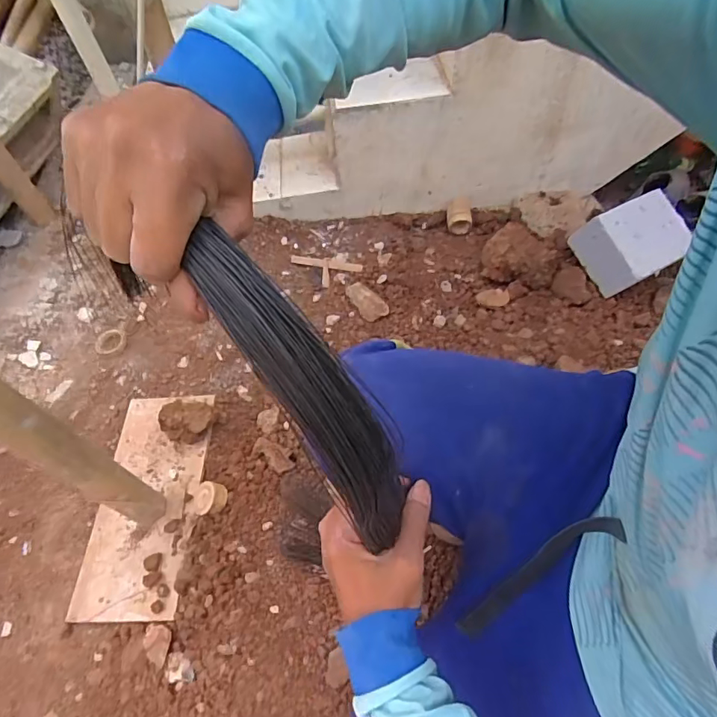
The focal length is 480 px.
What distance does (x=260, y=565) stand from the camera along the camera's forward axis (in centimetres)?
77.1

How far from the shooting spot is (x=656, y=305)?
972mm

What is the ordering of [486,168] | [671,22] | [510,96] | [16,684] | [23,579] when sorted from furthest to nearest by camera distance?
[486,168] → [510,96] → [23,579] → [16,684] → [671,22]

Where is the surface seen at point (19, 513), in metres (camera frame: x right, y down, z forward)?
(-0.603, 0.275, 0.856)

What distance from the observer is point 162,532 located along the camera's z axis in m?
0.82

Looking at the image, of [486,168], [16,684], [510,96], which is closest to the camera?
[16,684]

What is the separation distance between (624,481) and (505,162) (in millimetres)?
901

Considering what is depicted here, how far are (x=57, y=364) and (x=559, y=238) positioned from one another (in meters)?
1.17

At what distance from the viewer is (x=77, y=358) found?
1.05 m

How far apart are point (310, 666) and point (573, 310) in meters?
0.80

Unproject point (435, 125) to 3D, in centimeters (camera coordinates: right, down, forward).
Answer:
(16.2, -48.8, 100.8)

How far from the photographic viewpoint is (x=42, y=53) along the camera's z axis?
1.64 m

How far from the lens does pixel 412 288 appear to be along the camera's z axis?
1.07 metres

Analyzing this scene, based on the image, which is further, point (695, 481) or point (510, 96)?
point (510, 96)

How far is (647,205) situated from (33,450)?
43.48 inches

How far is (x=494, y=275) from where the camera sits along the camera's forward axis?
103.4 cm

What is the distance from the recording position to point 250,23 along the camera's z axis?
0.25 metres

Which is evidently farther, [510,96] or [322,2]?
[510,96]

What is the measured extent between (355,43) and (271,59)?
0.175 ft

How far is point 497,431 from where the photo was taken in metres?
0.44

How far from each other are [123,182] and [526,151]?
3.460ft

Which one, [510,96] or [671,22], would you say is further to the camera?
[510,96]

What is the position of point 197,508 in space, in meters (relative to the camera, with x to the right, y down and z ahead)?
(-0.277, 0.259, 0.828)
